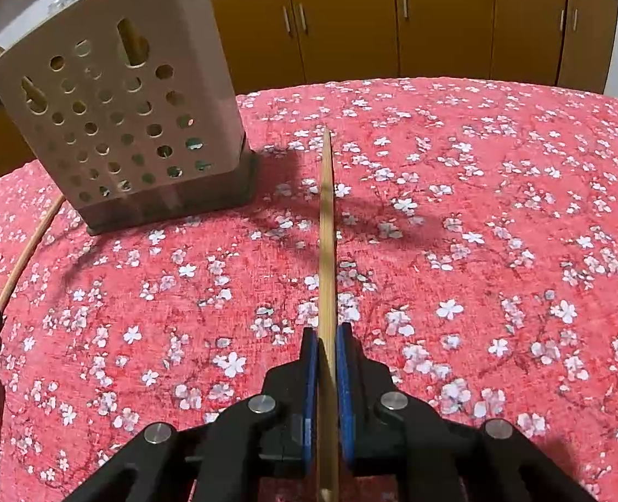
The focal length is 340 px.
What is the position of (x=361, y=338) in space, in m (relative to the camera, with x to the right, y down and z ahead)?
(0.020, 0.034, 0.129)

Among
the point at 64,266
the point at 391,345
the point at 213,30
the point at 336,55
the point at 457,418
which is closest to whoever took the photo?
the point at 457,418

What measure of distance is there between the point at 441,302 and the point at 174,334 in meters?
0.118

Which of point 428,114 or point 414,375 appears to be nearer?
point 414,375

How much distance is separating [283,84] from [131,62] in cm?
125.2

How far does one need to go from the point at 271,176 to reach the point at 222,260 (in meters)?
0.069

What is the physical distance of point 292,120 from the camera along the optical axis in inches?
9.96

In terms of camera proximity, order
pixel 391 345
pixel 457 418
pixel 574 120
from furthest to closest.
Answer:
pixel 574 120, pixel 391 345, pixel 457 418

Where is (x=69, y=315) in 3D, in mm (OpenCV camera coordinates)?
(-141, 38, 160)

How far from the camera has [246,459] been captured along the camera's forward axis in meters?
0.060

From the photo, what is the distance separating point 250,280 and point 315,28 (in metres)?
1.228

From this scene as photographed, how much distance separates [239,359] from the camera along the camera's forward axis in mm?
131

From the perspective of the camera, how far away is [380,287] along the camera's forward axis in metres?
0.143

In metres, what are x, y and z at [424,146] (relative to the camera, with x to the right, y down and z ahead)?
(0.076, -0.069, 0.208)

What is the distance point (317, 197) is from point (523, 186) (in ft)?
0.409

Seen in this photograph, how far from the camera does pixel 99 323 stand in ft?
0.504

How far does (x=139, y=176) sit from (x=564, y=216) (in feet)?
0.803

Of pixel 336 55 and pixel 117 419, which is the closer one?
pixel 117 419

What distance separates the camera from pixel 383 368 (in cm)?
9.4

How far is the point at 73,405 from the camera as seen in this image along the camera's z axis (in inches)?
4.85

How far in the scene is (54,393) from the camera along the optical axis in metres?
0.128

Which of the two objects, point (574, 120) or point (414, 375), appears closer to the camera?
point (414, 375)

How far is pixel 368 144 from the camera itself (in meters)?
0.217
